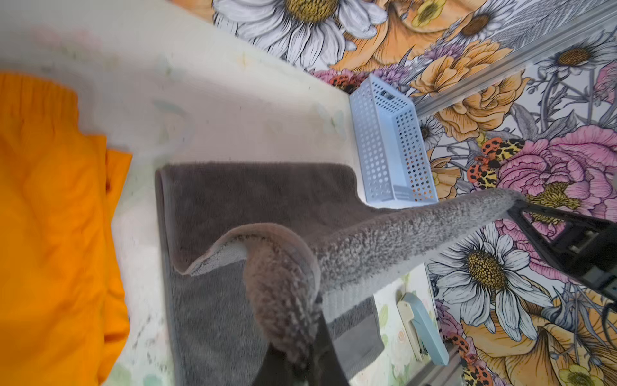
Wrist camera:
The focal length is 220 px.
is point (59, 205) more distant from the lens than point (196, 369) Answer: no
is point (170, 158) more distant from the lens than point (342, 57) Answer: no
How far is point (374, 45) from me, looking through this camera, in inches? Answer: 20.5
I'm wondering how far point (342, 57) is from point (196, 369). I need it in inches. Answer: 24.8
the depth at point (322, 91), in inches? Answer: 22.6
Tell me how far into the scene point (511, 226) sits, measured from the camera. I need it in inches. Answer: 23.5
